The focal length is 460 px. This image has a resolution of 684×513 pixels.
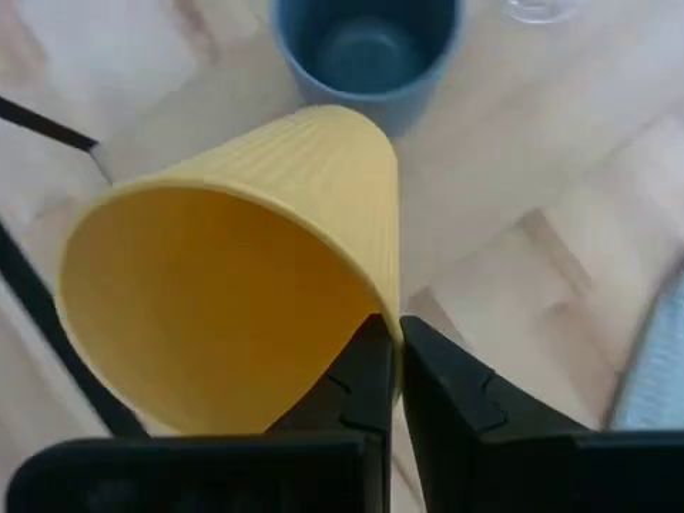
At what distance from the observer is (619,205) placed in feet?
1.08

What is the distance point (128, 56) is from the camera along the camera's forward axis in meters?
0.35

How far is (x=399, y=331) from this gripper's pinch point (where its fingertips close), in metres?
0.01

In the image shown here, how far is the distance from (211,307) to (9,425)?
30.3 centimetres

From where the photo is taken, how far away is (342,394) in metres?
0.07

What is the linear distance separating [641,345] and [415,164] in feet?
0.69

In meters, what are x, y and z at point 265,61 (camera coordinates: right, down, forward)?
(-0.049, -0.124, 0.299)

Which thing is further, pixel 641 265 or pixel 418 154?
pixel 641 265

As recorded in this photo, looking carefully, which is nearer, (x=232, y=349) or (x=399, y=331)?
(x=399, y=331)

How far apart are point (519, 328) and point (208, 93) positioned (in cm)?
26.6

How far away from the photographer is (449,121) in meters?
0.29

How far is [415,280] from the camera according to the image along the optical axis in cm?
29.1

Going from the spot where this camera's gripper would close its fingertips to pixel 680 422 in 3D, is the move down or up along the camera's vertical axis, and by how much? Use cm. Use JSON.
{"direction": "down", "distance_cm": 9.6}

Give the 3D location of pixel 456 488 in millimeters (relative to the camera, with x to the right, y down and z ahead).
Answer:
(17, 35, 69)

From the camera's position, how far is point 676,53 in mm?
288

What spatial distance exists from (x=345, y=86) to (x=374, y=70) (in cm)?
2.0

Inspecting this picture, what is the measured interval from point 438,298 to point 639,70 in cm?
19.8

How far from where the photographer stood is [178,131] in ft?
0.98

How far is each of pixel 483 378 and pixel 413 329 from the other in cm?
2.5

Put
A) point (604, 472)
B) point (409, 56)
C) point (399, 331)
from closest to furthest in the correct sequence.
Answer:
point (604, 472)
point (399, 331)
point (409, 56)

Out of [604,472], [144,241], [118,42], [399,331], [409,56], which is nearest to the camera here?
[604,472]

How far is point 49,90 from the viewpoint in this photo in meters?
0.35

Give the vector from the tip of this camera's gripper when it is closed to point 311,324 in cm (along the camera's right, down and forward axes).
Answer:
(-2.5, 0.4, 4.7)

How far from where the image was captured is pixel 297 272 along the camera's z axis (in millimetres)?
171

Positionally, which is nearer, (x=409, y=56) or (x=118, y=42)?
(x=409, y=56)

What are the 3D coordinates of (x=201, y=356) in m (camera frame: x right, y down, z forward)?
(-0.041, 0.029, 0.136)

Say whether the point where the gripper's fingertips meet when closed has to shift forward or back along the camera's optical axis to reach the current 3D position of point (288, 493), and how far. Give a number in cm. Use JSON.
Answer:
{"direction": "back", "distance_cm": 7.2}
